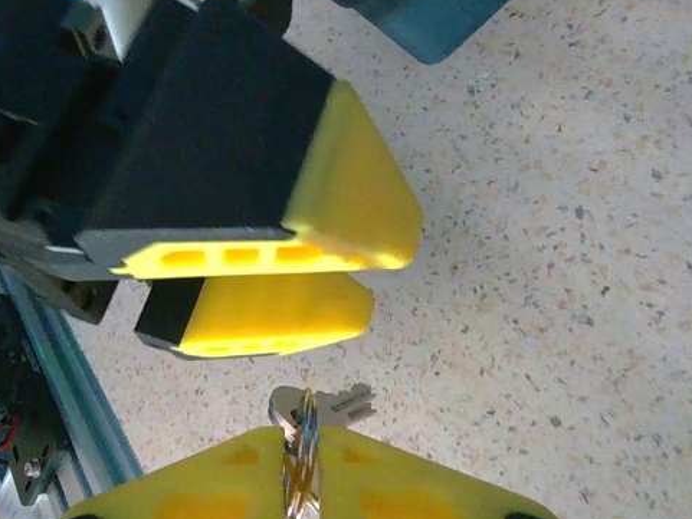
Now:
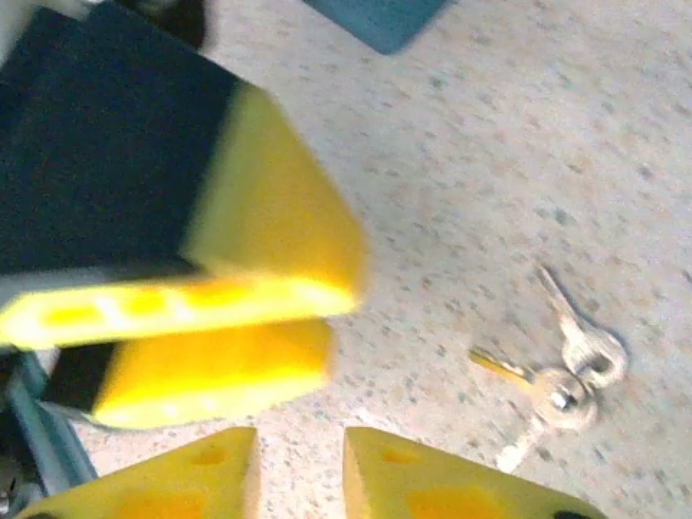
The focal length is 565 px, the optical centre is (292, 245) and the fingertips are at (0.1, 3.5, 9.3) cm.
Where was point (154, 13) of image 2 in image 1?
[248, 6]
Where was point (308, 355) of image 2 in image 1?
[355, 313]
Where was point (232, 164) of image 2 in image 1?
[324, 148]
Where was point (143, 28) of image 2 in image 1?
[247, 18]
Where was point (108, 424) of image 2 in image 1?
[189, 354]
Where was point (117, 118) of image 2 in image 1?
[231, 99]
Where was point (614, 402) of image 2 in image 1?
[620, 375]
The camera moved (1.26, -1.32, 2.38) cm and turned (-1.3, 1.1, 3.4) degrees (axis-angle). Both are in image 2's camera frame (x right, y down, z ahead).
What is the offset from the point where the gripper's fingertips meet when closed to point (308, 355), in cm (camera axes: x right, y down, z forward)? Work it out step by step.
In image 1: (355, 313)
Lens distortion: small
Corrected for the turn = (355, 313) rotated by (1.3, -1.1, -3.4) degrees = (347, 296)
Shift in y = 296 - 355 = -59 px
Pixels from centre = 296 - 245 = 51 px
Depth = (focal length × move down - pixels from centre × move ahead) / shift = (565 × (-1.32) - 51 × 2.38) / (-59) = (-745.8 - 121.38) / (-59) = -867.18 / (-59) = 14.7 cm
Right of the camera = (x - centre x) × depth / focal length = (308 - 292) × 14.7 / 565 = 0.4 cm
Down from the camera = (y - centre y) × depth / focal length = (355 - 245) × 14.7 / 565 = 2.9 cm
From the fingertips = (right, down, depth) - fingertips = (0.4, 2.9, 14.7) - (0.1, 3.5, 9.3) = (0.3, -0.6, 5.4) cm
Between the fingers? no
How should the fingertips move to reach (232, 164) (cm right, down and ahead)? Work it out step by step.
In image 1: (324, 148)
Lens distortion: small
Corrected for the turn = (324, 148) rotated by (1.3, -1.1, -3.4) degrees = (307, 133)
Shift in x = 307 - 232 = 75 px
Pixels from centre = 307 - 292 = 15 px
Depth = (focal length × move right - pixels from centre × move ahead) / shift = (565 × 1.26 - 15 × 2.38) / 75 = (711.9 - 35.7) / 75 = 676.2 / 75 = 9.0 cm
Right of the camera = (x - centre x) × depth / focal length = (232 - 292) × 9.0 / 565 = -1.0 cm
Down from the camera = (y - centre y) × depth / focal length = (164 - 245) × 9.0 / 565 = -1.3 cm
From the fingertips = (right, down, depth) - fingertips = (-1.0, -1.3, 9.0) - (0.1, 3.5, 9.3) = (-1.1, -4.8, -0.3) cm
Between the fingers? no
